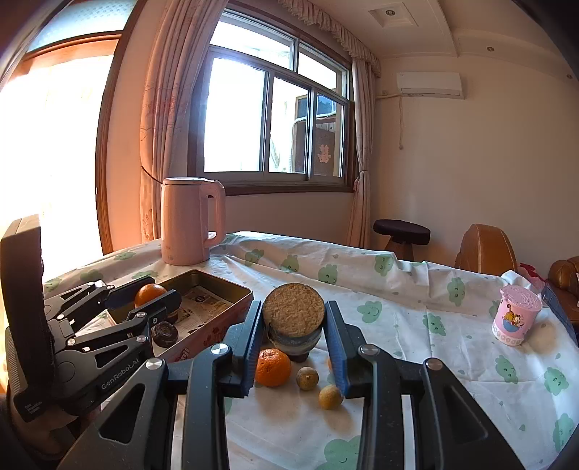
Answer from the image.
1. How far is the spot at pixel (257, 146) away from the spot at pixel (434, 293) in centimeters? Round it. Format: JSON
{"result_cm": 155}
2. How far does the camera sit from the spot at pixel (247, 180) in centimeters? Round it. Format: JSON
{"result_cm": 151}
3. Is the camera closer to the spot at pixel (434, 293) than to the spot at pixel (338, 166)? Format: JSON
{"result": true}
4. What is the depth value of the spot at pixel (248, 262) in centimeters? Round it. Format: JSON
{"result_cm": 53}
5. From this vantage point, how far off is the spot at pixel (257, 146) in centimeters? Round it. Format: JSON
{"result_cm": 154}
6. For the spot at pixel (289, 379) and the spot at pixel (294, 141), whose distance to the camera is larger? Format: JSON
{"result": "spot at pixel (294, 141)"}
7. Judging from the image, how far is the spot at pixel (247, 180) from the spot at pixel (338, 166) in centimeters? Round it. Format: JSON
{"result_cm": 121}
